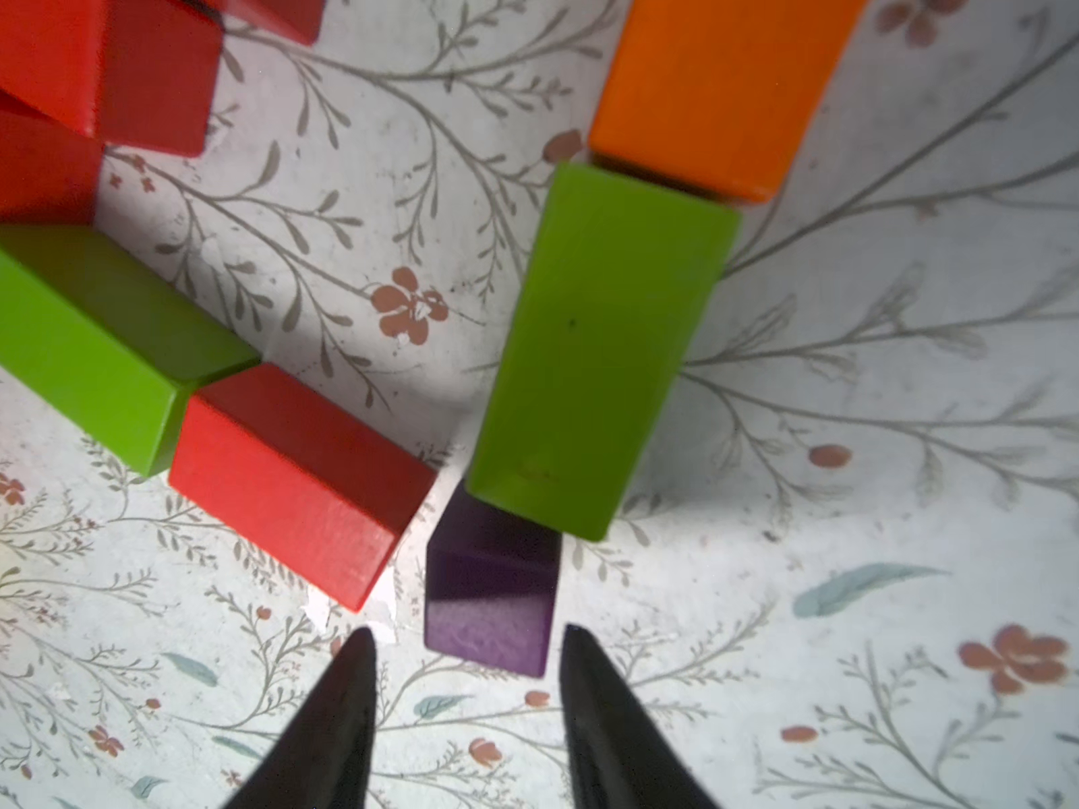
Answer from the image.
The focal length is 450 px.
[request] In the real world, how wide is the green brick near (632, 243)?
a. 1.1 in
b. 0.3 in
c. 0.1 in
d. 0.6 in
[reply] a. 1.1 in
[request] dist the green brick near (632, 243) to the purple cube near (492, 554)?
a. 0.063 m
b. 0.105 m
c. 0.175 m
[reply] a. 0.063 m
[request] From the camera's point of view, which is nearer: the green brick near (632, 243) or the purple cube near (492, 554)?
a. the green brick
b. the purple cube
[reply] a. the green brick
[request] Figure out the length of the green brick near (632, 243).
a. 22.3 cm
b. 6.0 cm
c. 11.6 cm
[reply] b. 6.0 cm
